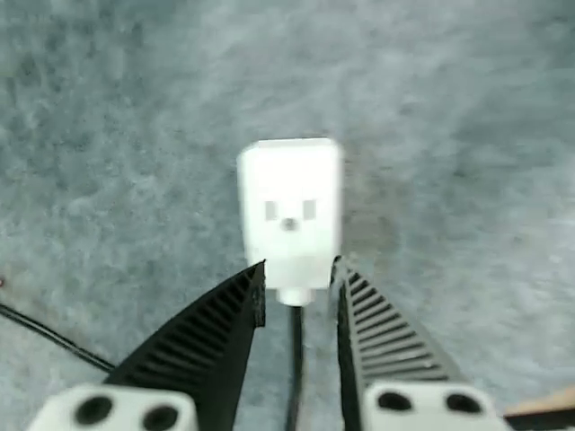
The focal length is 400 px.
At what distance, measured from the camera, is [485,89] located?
0.125 m

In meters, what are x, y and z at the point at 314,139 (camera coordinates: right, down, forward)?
(0.009, -0.025, 0.135)

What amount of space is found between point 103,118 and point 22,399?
142mm

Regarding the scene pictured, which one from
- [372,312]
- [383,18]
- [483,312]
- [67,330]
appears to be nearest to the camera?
[372,312]

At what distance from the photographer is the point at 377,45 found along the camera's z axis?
0.125m

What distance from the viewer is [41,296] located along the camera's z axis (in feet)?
0.558

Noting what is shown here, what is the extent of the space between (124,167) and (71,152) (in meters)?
0.020

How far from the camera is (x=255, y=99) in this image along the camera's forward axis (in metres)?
0.135

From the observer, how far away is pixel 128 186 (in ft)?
0.492

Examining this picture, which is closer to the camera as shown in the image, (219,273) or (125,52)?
(125,52)

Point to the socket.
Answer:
[289,202]

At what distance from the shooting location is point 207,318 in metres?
0.102

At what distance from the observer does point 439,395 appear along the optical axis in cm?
7.4

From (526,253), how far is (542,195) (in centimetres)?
2.1

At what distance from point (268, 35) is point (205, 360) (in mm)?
97

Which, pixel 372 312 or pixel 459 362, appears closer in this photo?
pixel 372 312

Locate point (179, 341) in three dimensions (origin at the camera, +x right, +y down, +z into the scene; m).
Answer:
(-0.024, 0.029, 0.094)

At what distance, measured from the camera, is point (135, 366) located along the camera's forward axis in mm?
84
